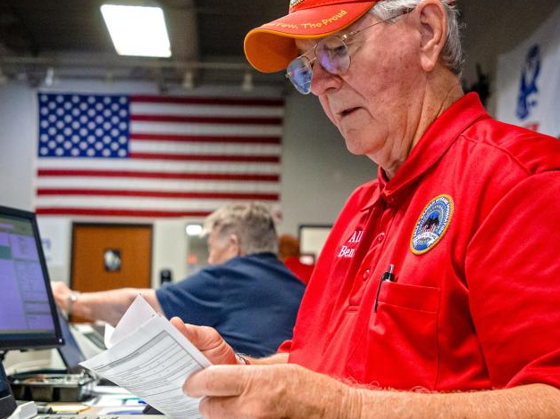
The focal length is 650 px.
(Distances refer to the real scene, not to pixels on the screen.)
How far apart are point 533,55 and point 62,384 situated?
3873mm

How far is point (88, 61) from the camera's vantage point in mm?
8588

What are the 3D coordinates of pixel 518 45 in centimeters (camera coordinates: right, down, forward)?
(173, -119, 479)

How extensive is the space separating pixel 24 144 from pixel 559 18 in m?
6.62

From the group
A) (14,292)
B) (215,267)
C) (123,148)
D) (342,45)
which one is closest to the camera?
(342,45)

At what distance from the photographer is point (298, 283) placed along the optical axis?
284 cm

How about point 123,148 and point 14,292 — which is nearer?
point 14,292

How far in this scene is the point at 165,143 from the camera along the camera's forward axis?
8.14 metres

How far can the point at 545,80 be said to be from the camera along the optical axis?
4130 millimetres

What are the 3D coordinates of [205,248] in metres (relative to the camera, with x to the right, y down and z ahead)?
(-0.74, 0.39, 6.43)

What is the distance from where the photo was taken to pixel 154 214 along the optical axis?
26.3ft

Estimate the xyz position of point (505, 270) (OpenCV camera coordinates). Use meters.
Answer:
(0.27, 0.07, 0.78)

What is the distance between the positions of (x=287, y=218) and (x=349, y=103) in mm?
7195

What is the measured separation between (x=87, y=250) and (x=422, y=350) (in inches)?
305

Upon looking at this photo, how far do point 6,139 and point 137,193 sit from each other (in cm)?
193

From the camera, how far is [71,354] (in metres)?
2.02

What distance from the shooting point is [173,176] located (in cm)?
810

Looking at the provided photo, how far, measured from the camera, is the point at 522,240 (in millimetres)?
778

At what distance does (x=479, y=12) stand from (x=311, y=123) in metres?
2.98

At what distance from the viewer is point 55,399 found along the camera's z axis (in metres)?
1.57

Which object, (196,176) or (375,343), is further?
(196,176)

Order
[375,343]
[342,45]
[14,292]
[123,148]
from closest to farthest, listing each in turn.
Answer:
[375,343]
[342,45]
[14,292]
[123,148]

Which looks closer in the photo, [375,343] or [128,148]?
[375,343]
